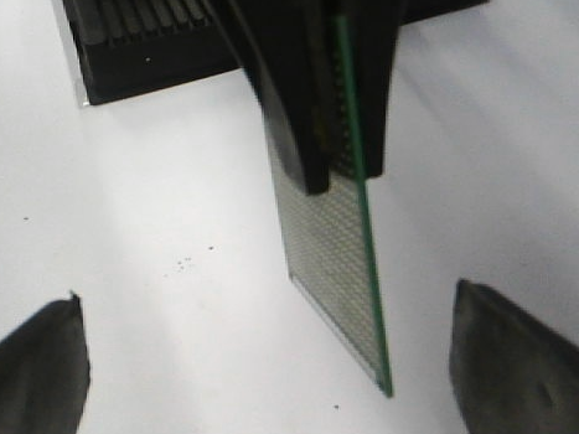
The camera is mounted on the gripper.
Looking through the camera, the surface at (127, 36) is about 34.0 cm away.
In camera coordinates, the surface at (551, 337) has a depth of 9.5 cm.
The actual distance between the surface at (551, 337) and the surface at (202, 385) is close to 19.5 cm.
